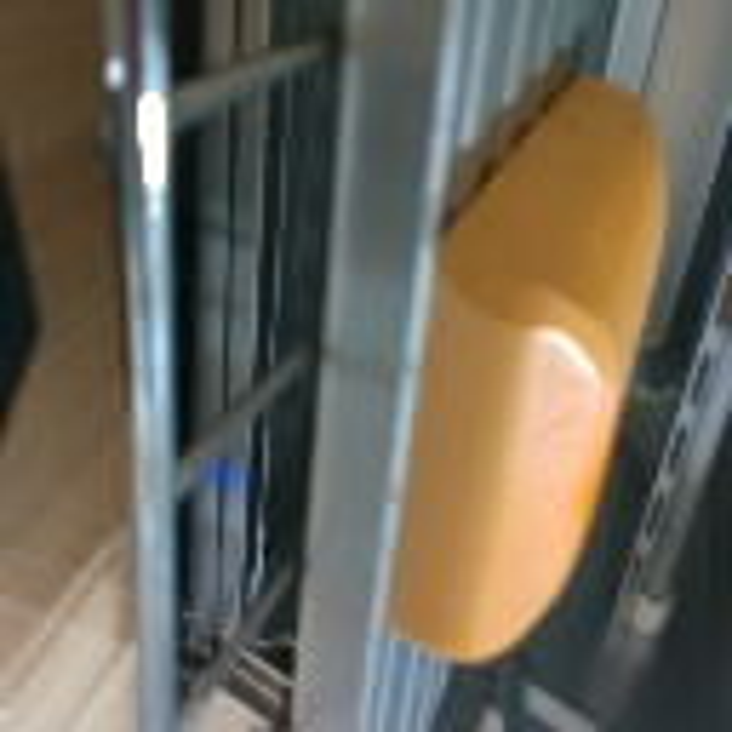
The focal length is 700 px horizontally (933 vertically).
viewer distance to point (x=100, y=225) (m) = 0.187
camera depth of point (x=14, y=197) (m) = 0.159
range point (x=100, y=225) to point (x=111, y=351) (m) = 0.030
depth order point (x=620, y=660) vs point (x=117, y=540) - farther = point (x=620, y=660)
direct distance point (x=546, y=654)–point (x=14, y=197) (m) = 0.230
